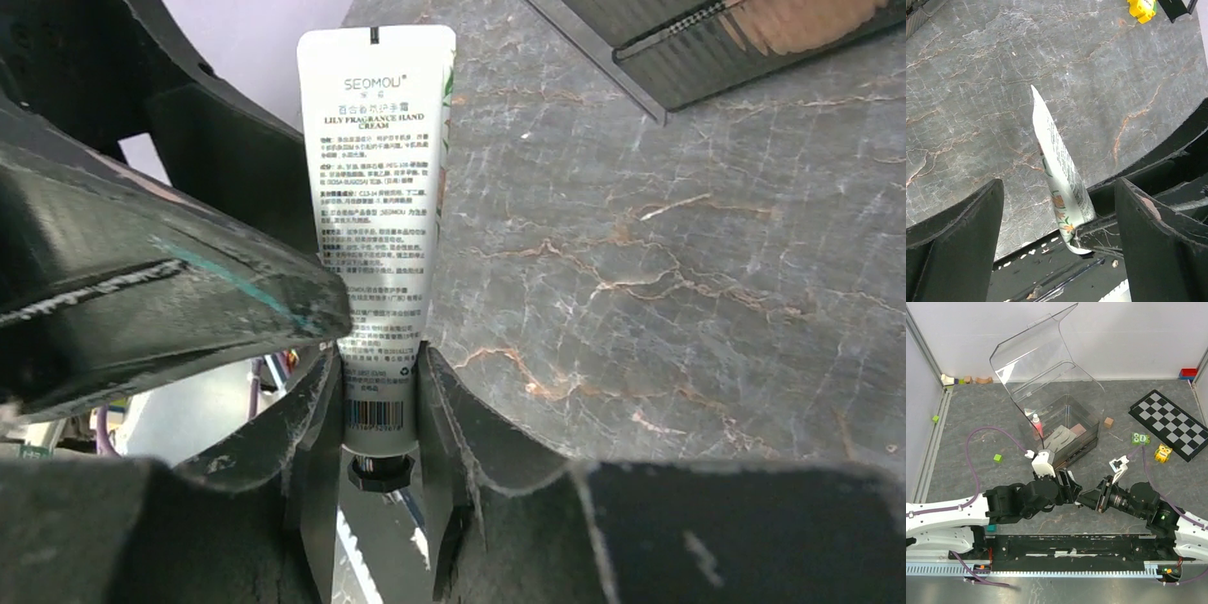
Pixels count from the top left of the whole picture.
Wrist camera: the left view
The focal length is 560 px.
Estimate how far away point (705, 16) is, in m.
0.217
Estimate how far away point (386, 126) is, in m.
0.127
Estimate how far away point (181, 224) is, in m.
0.108
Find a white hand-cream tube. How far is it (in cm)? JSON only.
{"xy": [376, 178], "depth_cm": 13.0}
